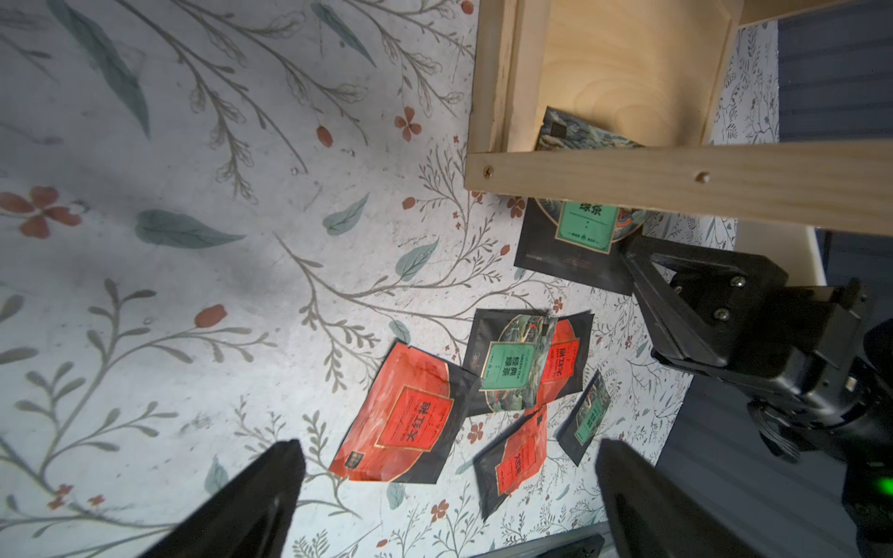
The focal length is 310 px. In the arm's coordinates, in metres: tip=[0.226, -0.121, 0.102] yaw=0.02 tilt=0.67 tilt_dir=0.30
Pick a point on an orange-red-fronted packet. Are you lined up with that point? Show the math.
Orange-red-fronted packet: at (407, 423)
Spot straight below the gripper: (342, 339)
Error right in the picture ≈ 0.034 m
Error up in the picture ≈ -0.065 m
Picture right, in the arm's axes = (cos(yaw), sin(yaw)) = (cos(0.02), sin(0.02)) = (1.000, 0.020)
Picture up, in the arm's axes = (-sin(yaw), cos(yaw)) = (-0.020, 1.000)
Move = error right × picture right + error up × picture up = 0.034 × (1.000, 0.020) + (-0.065) × (-0.020, 1.000) = (0.035, -0.064) m
Target = tip + move = (0.226, -0.121) + (0.035, -0.064) = (0.261, -0.185) m
Distance to move = √(0.035² + (-0.064)²) = 0.073 m
Lined up (within 0.02 m)? 0.073 ≥ 0.02, so no
